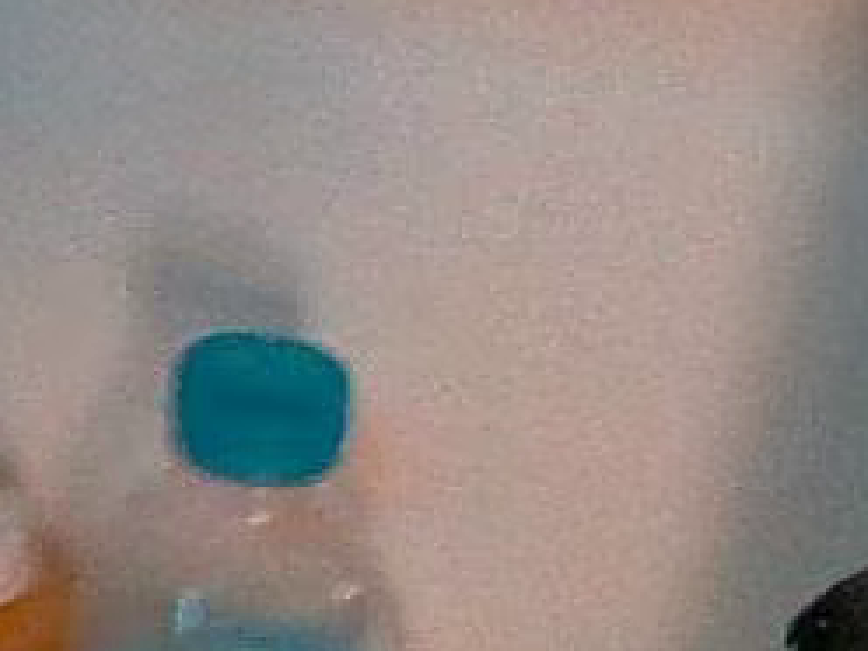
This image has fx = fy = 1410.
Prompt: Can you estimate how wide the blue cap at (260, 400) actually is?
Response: 1.1 inches

